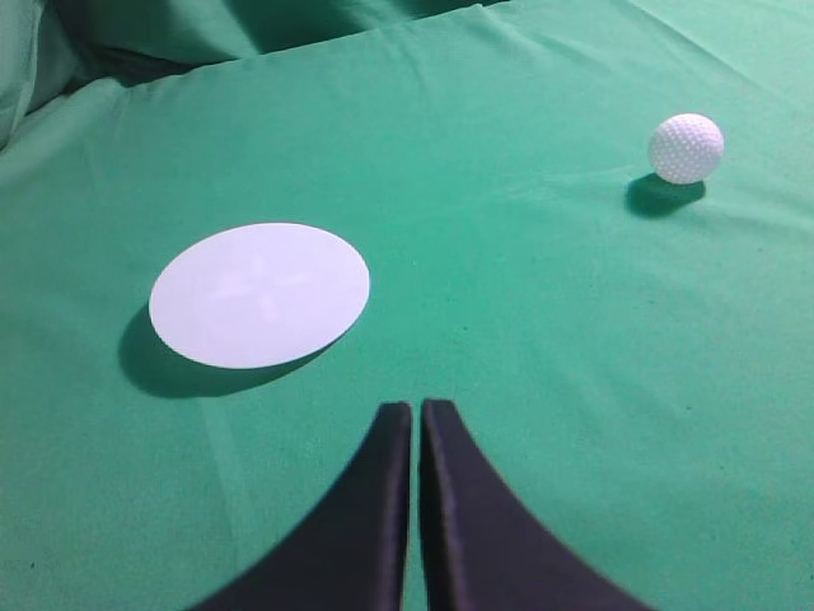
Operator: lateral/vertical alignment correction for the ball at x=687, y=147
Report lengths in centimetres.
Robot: 15.3 to the right, 1.8 up
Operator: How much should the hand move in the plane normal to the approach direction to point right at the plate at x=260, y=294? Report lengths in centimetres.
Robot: 8.5 to the left, 5.7 down
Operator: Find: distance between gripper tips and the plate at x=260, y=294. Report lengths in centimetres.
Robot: 24.2
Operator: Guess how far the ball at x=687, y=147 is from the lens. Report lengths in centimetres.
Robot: 35.4
